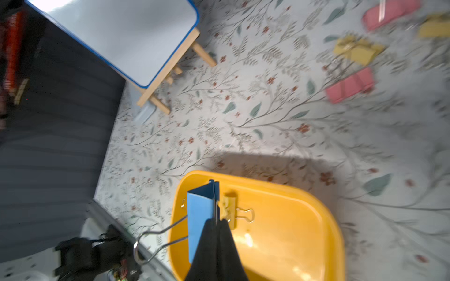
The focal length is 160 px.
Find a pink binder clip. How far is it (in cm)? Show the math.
Location: (358, 82)
Edges: (346, 77), (354, 94)
Apparent span = sqrt((354 - 346)**2 + (94 - 77)**2) = 19 px
Actual span ~ 2.5 cm
Distance = focal length * actual span / apparent span = 160 * 2.5 / 19 = 21.1 cm
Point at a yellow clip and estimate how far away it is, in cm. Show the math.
Location: (360, 51)
Edges: (355, 61), (362, 38)
Apparent span = sqrt((362 - 355)**2 + (61 - 38)**2) = 24 px
Actual span ~ 3.4 cm
Distance = focal length * actual span / apparent span = 160 * 3.4 / 24 = 22.7 cm
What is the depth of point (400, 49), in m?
0.206
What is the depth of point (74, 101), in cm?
57.3
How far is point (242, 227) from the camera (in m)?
0.272
